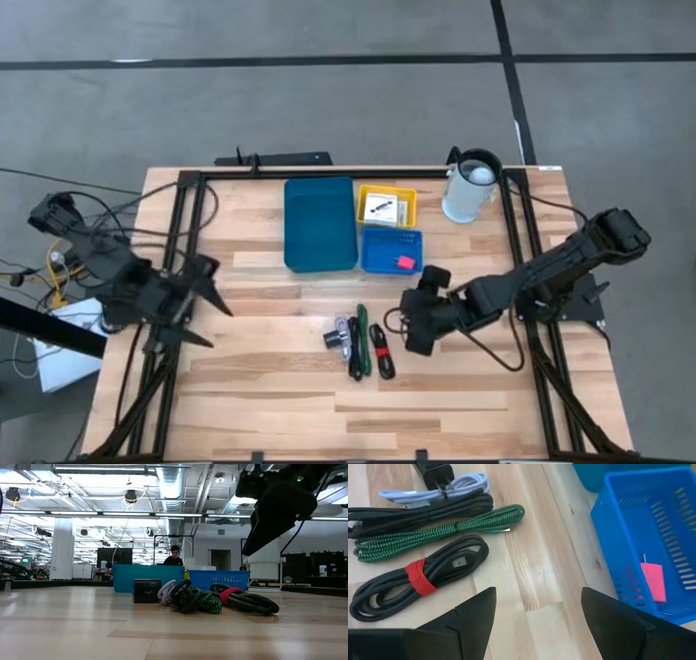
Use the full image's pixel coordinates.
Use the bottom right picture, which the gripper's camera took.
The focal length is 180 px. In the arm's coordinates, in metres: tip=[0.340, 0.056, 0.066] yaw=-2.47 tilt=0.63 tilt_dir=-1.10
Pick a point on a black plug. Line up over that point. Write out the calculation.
Black plug: at (436, 475)
Where the gripper would land: (522, 600)
Error right in the picture ~ -0.094 m
Error up in the picture ~ 0.124 m
Picture right, in the arm's axes = (cos(yaw), sin(yaw)) = (cos(-2.47), sin(-2.47)) = (-0.783, -0.622)
Picture up, in the arm's axes = (-sin(yaw), cos(yaw)) = (0.622, -0.783)
Move = error right * picture right + error up * picture up = -0.094 * (-0.783, -0.622) + 0.124 * (0.622, -0.783) = (0.151, -0.039) m
Target = tip + move = (0.340, 0.056) + (0.151, -0.039) = (0.491, 0.017) m
Distance to move = sqrt(0.151**2 + (-0.039)**2) = 0.156 m
Lined up before moving (within 0.02 m)? 0.156 >= 0.02, so no
